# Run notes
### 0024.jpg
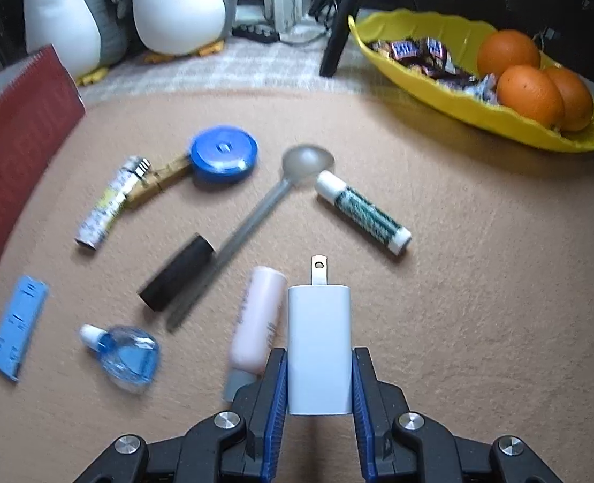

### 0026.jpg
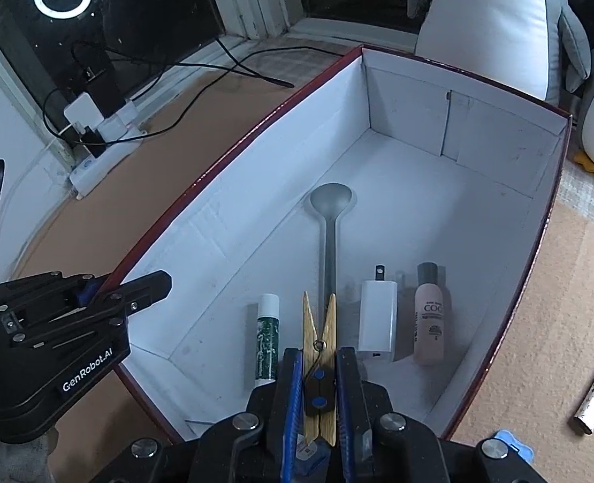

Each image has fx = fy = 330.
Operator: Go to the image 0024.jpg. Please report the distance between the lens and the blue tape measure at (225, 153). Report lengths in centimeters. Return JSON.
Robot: {"result_cm": 22.6}
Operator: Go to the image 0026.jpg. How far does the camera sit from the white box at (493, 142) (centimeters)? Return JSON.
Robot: {"result_cm": 24.2}
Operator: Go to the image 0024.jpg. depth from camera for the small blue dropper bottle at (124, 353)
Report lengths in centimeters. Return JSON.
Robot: {"result_cm": 16.5}
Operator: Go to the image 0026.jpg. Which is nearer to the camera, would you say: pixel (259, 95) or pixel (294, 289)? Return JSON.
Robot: {"result": "pixel (294, 289)"}
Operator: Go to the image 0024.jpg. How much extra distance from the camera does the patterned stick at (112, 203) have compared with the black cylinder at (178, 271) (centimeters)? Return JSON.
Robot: {"result_cm": 3.4}
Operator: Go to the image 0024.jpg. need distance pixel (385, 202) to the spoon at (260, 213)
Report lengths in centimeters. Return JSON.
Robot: {"result_cm": 8.4}
